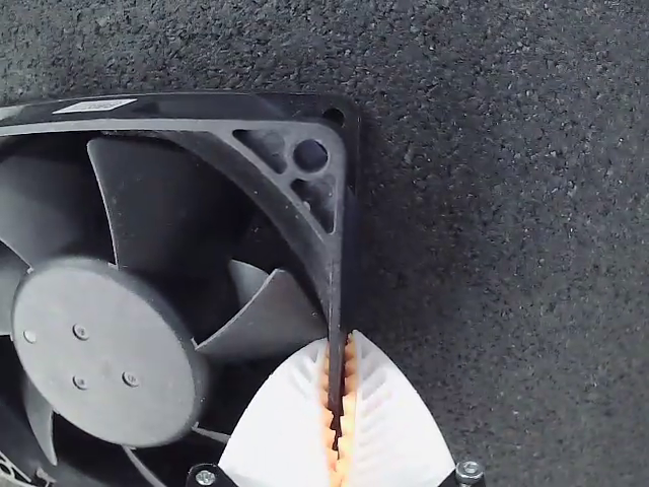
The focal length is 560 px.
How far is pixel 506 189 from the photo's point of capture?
0.343ft

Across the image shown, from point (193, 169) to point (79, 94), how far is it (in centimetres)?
4.5

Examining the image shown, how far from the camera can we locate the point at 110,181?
79 mm

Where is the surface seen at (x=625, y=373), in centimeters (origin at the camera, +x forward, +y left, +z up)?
(11.7, -7.2, -2.9)

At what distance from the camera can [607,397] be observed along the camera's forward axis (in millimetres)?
120

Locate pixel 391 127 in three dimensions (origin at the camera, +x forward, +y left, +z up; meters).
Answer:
(0.103, -0.011, 0.024)

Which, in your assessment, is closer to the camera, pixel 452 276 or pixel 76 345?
pixel 76 345

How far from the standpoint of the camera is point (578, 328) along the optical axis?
114 millimetres

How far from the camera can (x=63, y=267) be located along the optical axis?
0.085 metres

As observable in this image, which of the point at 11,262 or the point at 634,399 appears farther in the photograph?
the point at 634,399

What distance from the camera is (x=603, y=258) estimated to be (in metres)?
0.107

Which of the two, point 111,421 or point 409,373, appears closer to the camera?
point 111,421

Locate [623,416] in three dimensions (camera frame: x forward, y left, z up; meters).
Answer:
(0.122, -0.076, -0.042)

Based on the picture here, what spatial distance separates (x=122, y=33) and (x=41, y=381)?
0.074 metres

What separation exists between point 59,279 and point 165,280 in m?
0.020

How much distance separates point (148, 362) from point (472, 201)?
0.223 ft

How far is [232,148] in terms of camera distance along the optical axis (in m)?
0.076

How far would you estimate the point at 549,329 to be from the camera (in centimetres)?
11.5

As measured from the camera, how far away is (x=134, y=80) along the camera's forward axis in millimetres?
104

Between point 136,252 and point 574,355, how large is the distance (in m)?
0.096

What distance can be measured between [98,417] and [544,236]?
98 mm
